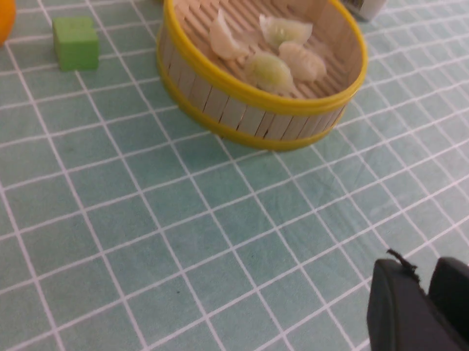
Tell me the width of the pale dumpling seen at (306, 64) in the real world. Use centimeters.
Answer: roughly 3.3cm
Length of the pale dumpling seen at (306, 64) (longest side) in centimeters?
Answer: roughly 5.1cm
